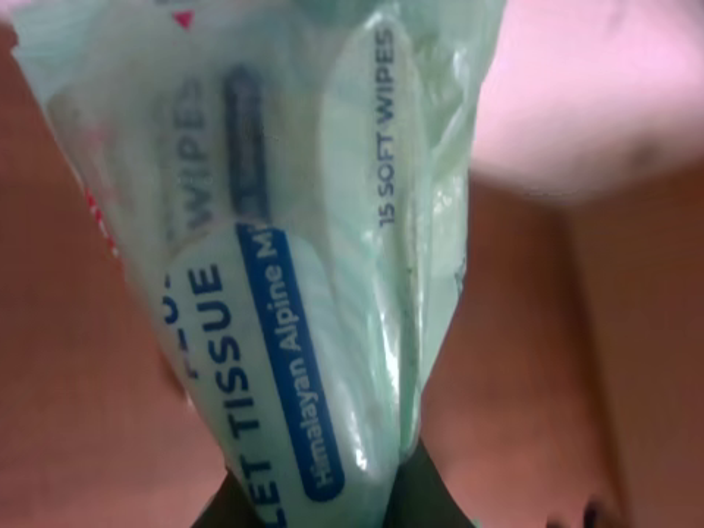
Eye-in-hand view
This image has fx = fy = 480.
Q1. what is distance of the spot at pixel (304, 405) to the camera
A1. 64 mm

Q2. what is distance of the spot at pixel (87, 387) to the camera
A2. 402 mm

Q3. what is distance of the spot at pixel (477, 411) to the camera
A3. 741 mm

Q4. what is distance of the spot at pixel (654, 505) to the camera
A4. 944 mm

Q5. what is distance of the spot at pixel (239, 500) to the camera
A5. 63 mm

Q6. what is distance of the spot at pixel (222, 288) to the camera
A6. 65 mm

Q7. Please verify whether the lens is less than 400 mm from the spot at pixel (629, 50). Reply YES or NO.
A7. NO

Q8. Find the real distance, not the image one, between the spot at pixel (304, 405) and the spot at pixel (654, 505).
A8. 1159 mm

